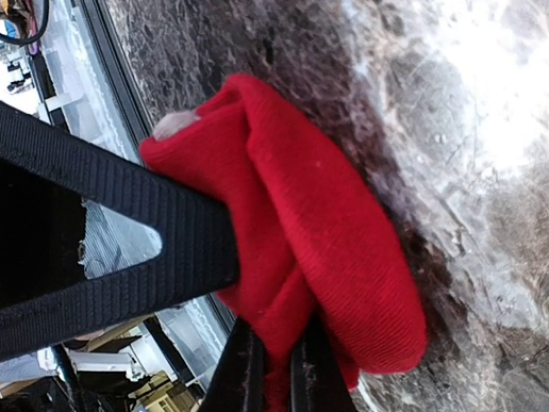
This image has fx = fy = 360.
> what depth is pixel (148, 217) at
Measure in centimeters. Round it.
It's 7 centimeters away.
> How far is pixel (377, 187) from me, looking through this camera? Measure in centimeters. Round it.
6 centimeters, roughly.
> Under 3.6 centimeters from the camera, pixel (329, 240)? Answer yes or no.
no
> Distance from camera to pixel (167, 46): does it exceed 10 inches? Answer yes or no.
no
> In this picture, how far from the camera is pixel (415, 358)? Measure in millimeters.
Roughly 63 millimeters from the viewpoint.
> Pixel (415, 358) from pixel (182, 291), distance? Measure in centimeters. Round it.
5 centimeters or so.
